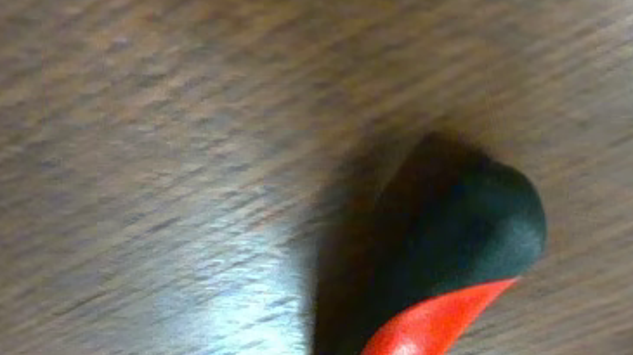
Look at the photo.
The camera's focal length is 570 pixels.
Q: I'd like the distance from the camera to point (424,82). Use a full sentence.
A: In camera coordinates, point (424,82) has a depth of 2.4 inches.
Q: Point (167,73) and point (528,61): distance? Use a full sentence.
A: Point (167,73) and point (528,61) sit about 1.5 inches from each other.
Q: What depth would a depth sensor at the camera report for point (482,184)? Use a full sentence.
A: The z-distance from the camera to point (482,184) is 2.5 inches.
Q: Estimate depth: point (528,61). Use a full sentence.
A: Point (528,61) lies at roughly 2.4 inches from the camera.
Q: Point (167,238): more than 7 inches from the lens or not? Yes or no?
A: no
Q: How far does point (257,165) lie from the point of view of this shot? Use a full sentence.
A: The z-distance from the camera to point (257,165) is 2.7 inches.
